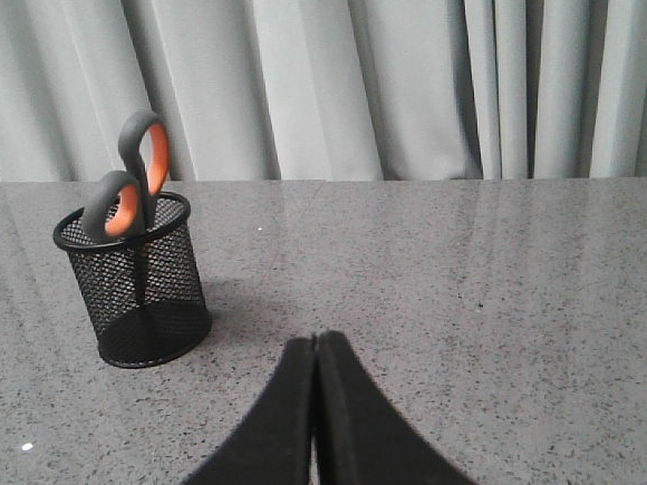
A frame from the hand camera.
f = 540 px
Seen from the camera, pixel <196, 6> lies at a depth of 61.9 centimetres.
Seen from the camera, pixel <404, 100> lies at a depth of 63.9 centimetres.
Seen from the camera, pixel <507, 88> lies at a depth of 58.4 centimetres.
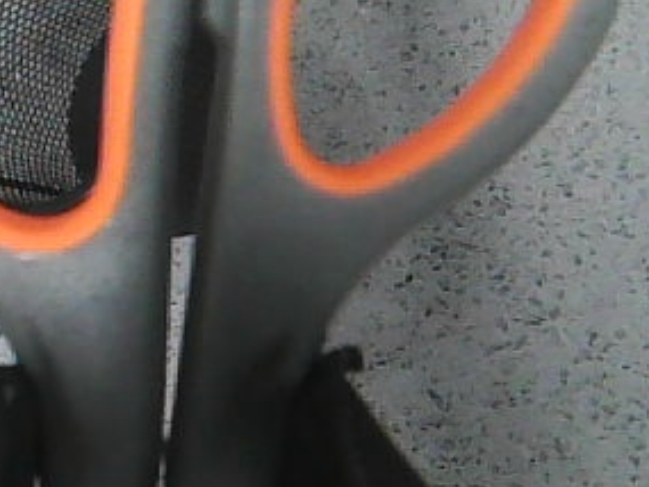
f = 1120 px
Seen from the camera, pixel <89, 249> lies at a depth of 11.1 centimetres.
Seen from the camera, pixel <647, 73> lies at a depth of 32.7 centimetres.
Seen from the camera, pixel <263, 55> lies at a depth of 11.1 centimetres.
